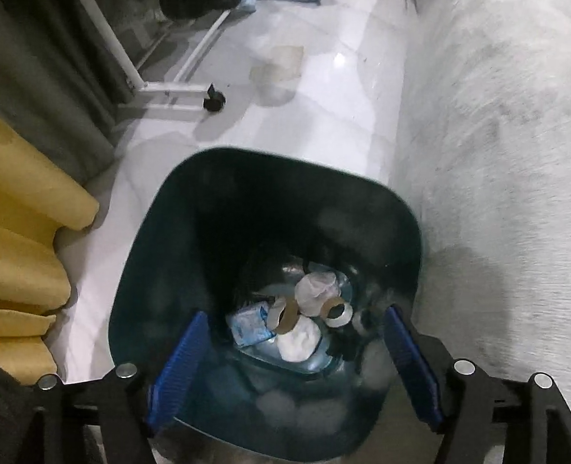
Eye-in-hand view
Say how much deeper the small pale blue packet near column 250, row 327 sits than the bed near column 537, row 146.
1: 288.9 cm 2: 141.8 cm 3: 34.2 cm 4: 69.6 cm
3
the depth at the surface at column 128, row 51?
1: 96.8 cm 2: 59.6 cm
2
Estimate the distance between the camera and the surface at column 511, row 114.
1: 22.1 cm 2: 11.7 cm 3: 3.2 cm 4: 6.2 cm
2
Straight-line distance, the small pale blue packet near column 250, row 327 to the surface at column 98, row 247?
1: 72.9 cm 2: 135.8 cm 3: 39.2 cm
3
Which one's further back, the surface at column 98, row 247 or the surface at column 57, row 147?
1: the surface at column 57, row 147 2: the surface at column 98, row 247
2
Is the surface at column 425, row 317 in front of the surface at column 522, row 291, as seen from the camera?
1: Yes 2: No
2
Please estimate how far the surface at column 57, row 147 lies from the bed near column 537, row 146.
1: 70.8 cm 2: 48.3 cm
1
